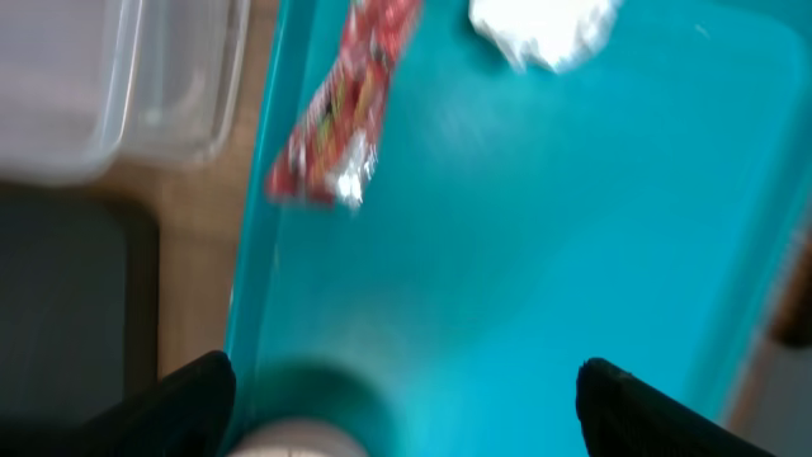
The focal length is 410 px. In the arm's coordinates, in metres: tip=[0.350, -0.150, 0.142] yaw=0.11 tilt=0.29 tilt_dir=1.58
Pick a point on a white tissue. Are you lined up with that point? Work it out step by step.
White tissue: at (548, 32)
Going straight down, the gripper lands at: (397, 245)
Offset right in the picture ≈ 0.072 m
Offset up in the picture ≈ 0.111 m
Picture right, in the arm's axes = (cos(yaw), sin(yaw)) = (cos(0.11), sin(0.11)) = (0.994, 0.110)
Picture up, in the arm's axes = (-sin(yaw), cos(yaw)) = (-0.110, 0.994)
Move = offset right * picture right + offset up * picture up = 0.072 * (0.994, 0.110) + 0.111 * (-0.110, 0.994) = (0.059, 0.118) m
New position = tip + move = (0.350, -0.150) + (0.059, 0.118) = (0.409, -0.032) m
Distance to move = sqrt(0.059^2 + 0.118^2) = 0.132 m
Lined up (within 0.02 m)? 0.132 >= 0.02, so no
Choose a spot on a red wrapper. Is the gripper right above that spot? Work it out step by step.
Red wrapper: at (322, 169)
Going straight down, the gripper lands at: (397, 245)
Offset right in the picture ≈ -0.036 m
Offset up in the picture ≈ 0.044 m
Picture right, in the arm's axes = (cos(yaw), sin(yaw)) = (cos(0.11), sin(0.11)) = (0.994, 0.110)
Picture up, in the arm's axes = (-sin(yaw), cos(yaw)) = (-0.110, 0.994)
Move = offset right * picture right + offset up * picture up = -0.036 * (0.994, 0.110) + 0.044 * (-0.110, 0.994) = (-0.041, 0.040) m
New position = tip + move = (0.350, -0.150) + (-0.041, 0.040) = (0.309, -0.110) m
Distance to move = sqrt((-0.041)^2 + 0.040^2) = 0.057 m
Lined up (within 0.02 m)? 0.057 >= 0.02, so no
